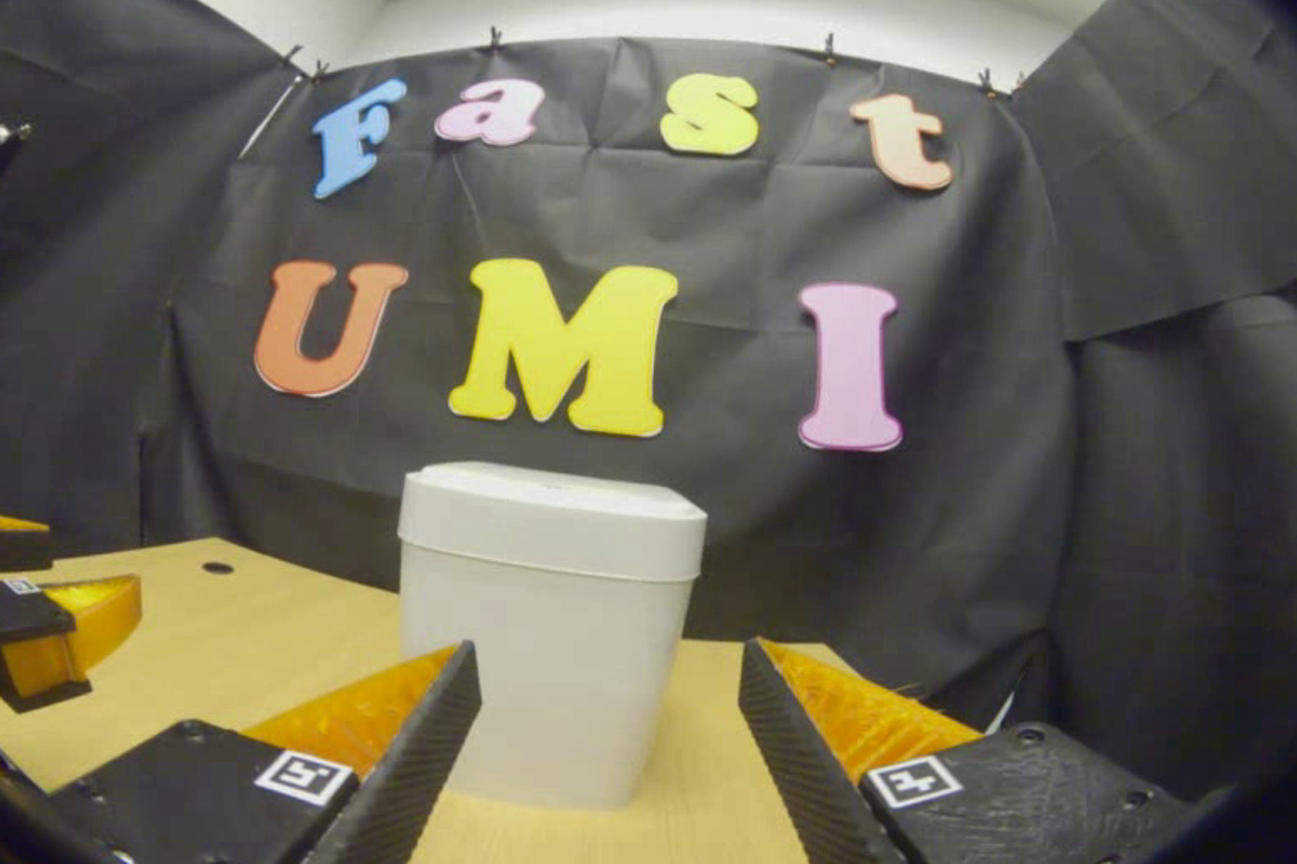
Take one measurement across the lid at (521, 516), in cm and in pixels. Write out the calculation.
Actual span: about 18.8 cm
Edge pixels: (403, 500), (702, 541)
Span in the image = sqrt((702 - 403)^2 + (541 - 500)^2) = 302 px
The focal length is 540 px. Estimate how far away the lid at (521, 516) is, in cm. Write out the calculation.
Depth = focal length * actual span / span in the image = 540 * 18.8 / 302 = 33.6 cm
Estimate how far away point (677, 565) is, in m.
0.32
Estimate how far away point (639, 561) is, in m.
0.31
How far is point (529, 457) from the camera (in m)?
0.85
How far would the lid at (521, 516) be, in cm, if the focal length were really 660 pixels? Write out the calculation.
Depth = focal length * actual span / span in the image = 660 * 18.8 / 302 = 41.1 cm
